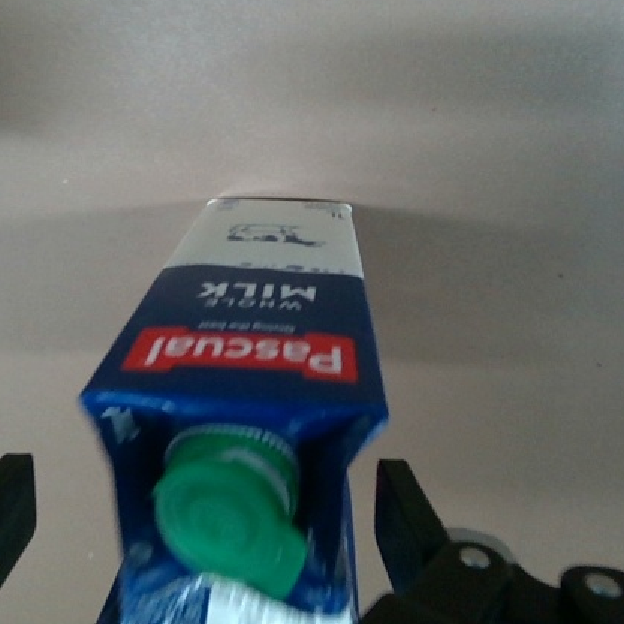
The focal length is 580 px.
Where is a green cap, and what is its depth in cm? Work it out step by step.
Location: (226, 493)
Endpoints: (212, 572), (263, 430)
Span in the image = √((263 - 212)² + (572 - 430)²) = 151 px
Physical span ≈ 3.3 cm
Depth = focal length · physical span / span in the image = 580 · 3.3 / 151 = 12.7 cm
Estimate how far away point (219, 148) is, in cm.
29.7
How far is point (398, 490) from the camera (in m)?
0.13
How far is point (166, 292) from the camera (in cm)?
18.4
